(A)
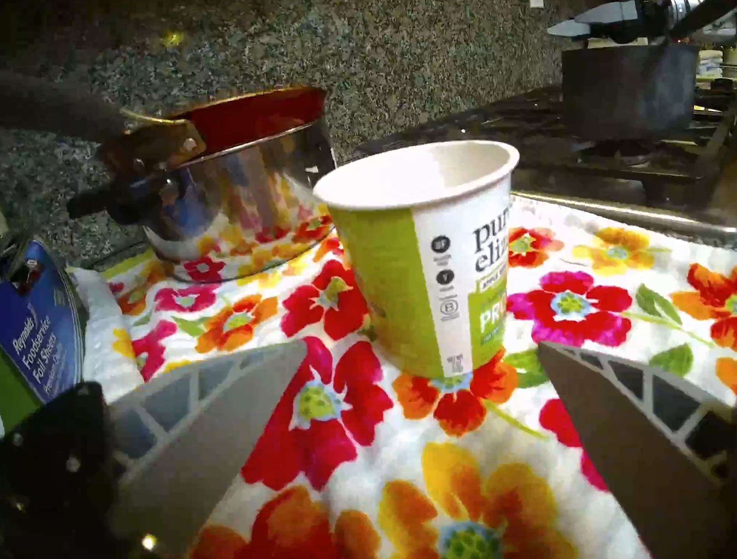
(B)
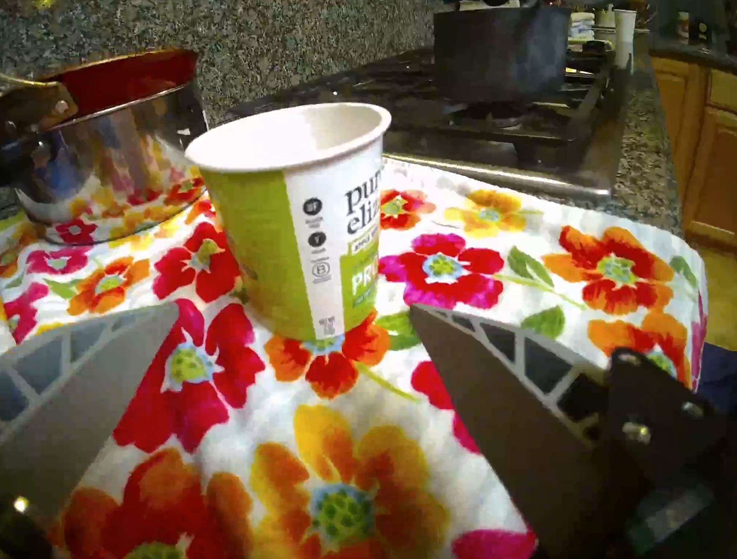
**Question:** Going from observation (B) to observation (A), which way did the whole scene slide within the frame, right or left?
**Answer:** right

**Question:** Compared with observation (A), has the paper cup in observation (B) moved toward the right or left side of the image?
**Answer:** left

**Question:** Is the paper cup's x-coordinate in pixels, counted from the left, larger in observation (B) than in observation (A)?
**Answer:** no

